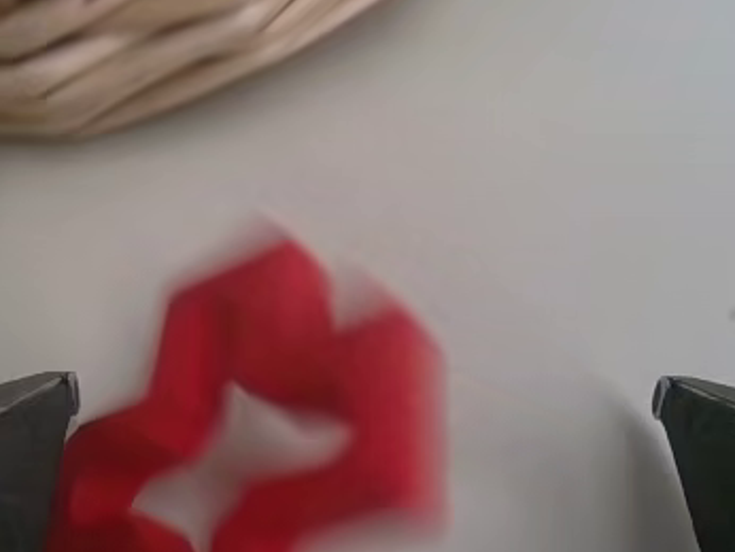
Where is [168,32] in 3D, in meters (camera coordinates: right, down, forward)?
(-0.028, -0.034, 0.120)

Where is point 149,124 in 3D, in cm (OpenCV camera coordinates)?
(-3.6, -2.5, 13.8)

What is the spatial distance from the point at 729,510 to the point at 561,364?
30 millimetres

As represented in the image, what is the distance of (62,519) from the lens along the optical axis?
0.289 feet

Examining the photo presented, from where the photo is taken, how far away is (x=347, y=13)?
13.5 cm

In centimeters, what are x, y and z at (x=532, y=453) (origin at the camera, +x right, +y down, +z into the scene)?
(2.0, 2.2, 10.3)

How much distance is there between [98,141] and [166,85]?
1.7 cm

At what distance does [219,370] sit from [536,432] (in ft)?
0.133

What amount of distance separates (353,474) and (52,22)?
7.0cm

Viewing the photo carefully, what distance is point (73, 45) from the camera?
0.114m

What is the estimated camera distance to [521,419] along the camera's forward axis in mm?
106

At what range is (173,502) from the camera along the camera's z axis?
91mm

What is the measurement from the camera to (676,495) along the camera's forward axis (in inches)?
4.01

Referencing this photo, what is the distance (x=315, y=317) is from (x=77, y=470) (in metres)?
0.032

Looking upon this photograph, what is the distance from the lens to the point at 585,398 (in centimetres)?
10.8

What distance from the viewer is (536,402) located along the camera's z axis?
107 millimetres

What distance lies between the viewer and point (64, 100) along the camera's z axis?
0.119 meters

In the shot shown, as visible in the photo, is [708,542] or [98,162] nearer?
[708,542]
